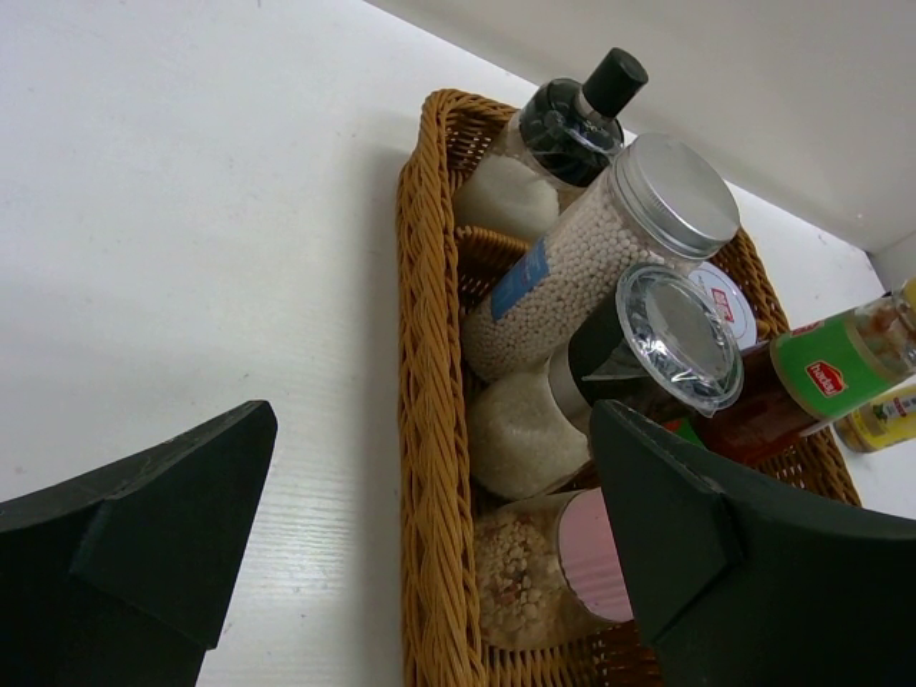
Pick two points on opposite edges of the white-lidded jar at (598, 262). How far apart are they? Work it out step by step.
Actual size ≈ 15.4 cm
Edges: (474, 371), (709, 166)
Size in pixels = √((709 − 474)² + (371 − 166)²) = 312 px
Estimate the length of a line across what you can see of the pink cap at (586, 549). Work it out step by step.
Actual size ≈ 4.3 cm
Edges: (574, 498), (604, 619)
Size in pixels = √((604 − 574)² + (619 − 498)²) = 125 px
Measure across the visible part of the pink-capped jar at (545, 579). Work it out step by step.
Actual size ≈ 5.9 cm
Edges: (526, 499), (561, 642)
Size in pixels = √((561 − 526)² + (642 − 499)²) = 147 px
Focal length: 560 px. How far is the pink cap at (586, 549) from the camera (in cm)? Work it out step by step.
Distance = focal length × actual size / size in pixels = 560 × 4.3 / 125 = 19.3 cm
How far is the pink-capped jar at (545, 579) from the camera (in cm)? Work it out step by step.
Distance = focal length × actual size / size in pixels = 560 × 5.9 / 147 = 22.5 cm
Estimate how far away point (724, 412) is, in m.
0.250
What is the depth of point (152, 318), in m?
0.261
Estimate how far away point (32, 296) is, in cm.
24.1
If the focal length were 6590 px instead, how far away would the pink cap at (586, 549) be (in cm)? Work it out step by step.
Distance = focal length × actual size / size in pixels = 6590 × 4.3 / 125 = 226.7 cm
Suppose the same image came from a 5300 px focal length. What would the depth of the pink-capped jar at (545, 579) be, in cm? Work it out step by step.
Distance = focal length × actual size / size in pixels = 5300 × 5.9 / 147 = 212.7 cm
